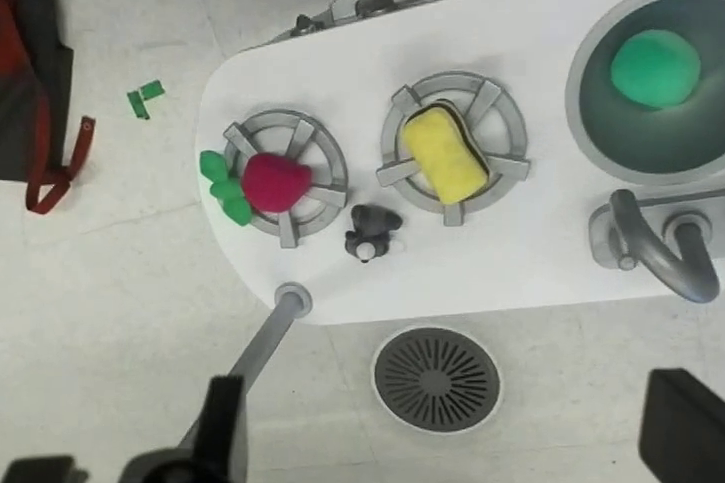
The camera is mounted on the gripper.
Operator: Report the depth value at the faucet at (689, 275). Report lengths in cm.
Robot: Around 51.3 cm.
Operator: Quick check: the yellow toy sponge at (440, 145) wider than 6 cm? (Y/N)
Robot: N.
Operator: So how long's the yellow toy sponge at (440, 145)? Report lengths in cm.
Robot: close to 8.6 cm
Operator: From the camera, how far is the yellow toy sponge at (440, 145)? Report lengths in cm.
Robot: 62.6 cm or so.
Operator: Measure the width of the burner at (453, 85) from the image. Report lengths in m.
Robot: My estimate is 0.134 m.
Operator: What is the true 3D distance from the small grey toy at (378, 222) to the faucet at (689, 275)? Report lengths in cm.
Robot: Just about 30.8 cm.
